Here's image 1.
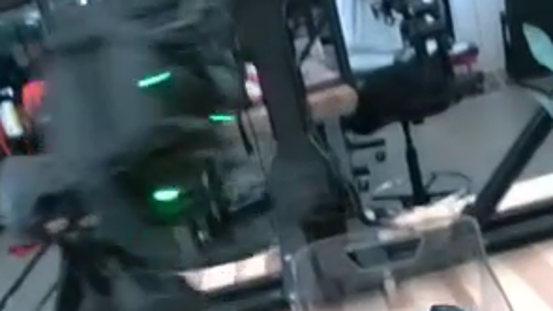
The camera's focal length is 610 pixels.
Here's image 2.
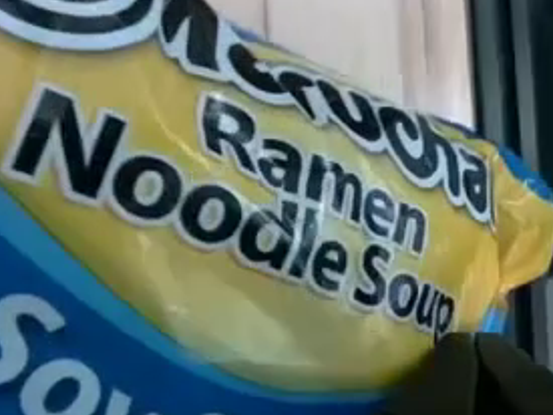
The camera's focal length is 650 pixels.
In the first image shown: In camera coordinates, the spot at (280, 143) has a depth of 64.5 cm.
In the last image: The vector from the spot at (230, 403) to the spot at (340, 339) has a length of 1.7 cm.
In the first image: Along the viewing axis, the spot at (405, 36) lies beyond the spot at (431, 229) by 147.7 cm.
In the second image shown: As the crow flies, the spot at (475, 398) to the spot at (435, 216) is 3.2 cm.
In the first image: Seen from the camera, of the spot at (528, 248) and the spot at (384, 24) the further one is the spot at (384, 24).
